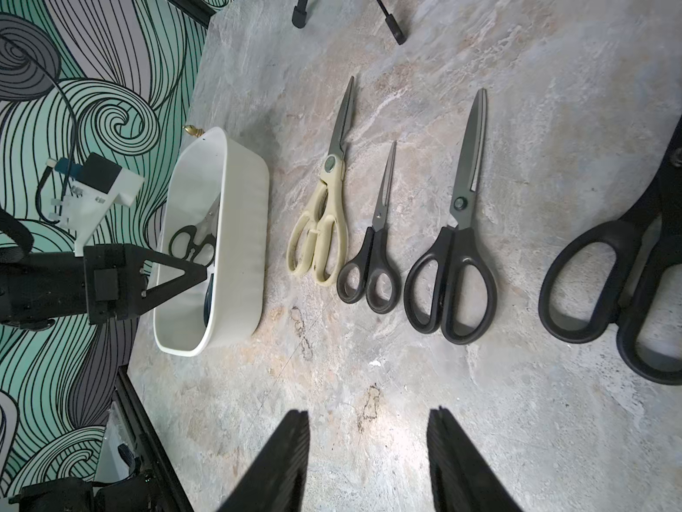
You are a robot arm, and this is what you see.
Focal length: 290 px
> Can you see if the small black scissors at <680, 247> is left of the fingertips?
no
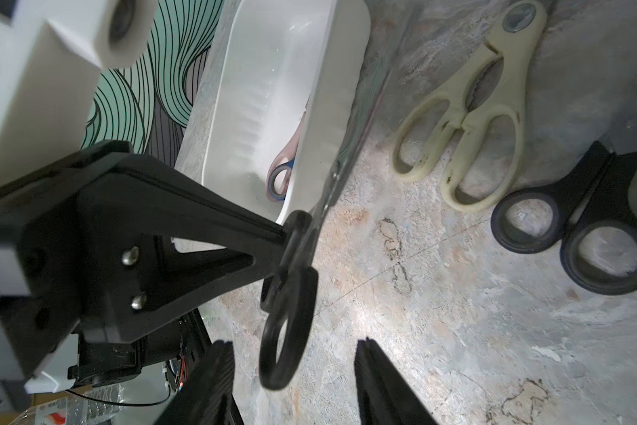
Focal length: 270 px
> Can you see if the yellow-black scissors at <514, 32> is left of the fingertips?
no
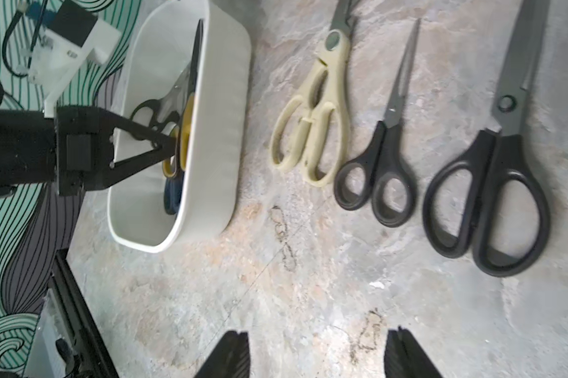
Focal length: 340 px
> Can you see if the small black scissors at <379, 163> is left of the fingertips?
no
